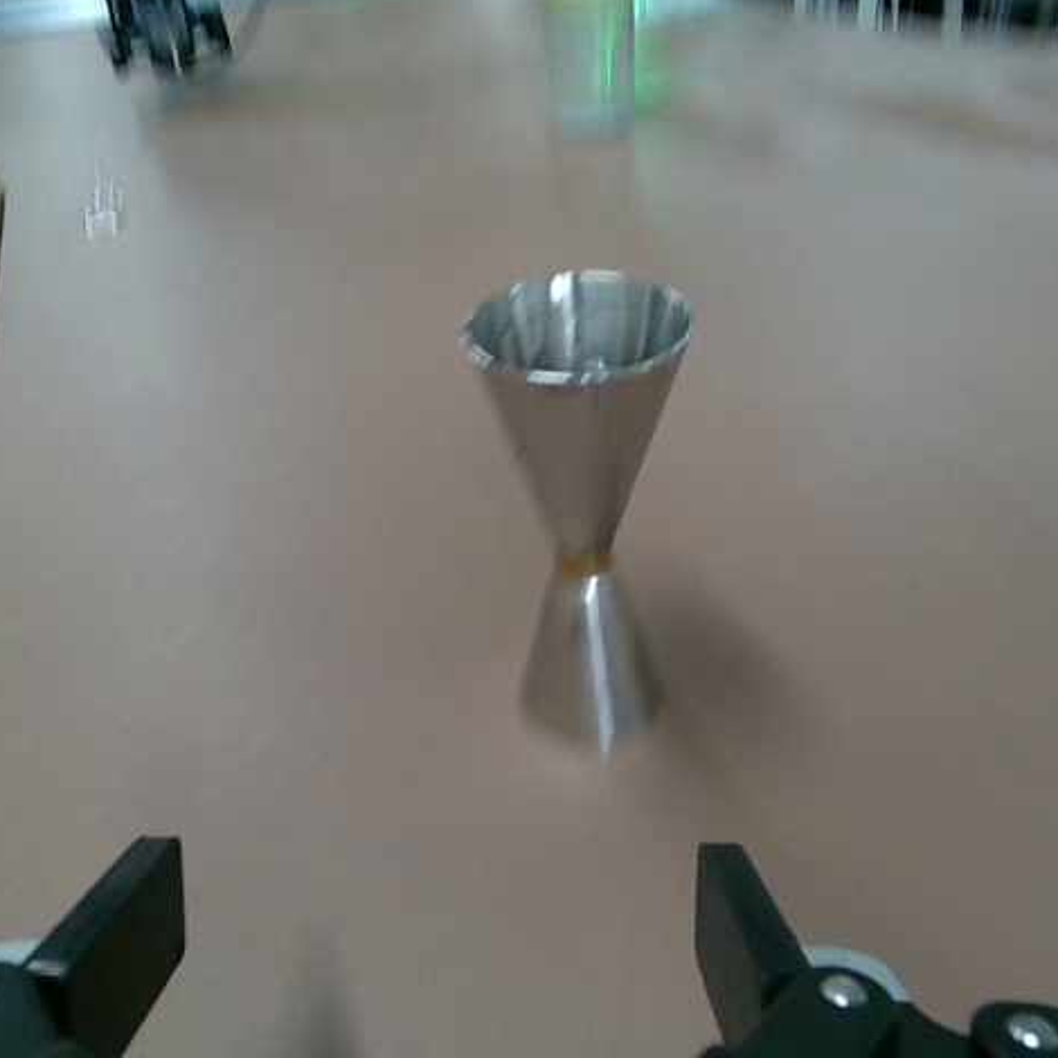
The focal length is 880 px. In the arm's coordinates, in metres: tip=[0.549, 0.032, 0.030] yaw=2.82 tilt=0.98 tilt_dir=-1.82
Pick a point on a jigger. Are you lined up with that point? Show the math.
Jigger: at (577, 350)
Spot straight below the gripper: (474, 962)
Error right in the picture ≈ 0.035 m
Error up in the picture ≈ 0.085 m
Picture right, in the arm's axes = (cos(yaw), sin(yaw)) = (cos(2.82), sin(2.82)) = (-0.949, 0.316)
Picture up, in the arm's axes = (-sin(yaw), cos(yaw)) = (-0.316, -0.949)
Move = error right × picture right + error up × picture up = 0.035 × (-0.949, 0.316) + 0.085 × (-0.316, -0.949) = (-0.060, -0.070) m
Target = tip + move = (0.549, 0.032) + (-0.060, -0.070) = (0.489, -0.038) m
Distance to move = √((-0.060)² + (-0.070)²) = 0.092 m
Lined up (within 0.02 m)? 0.092 ≥ 0.02, so no
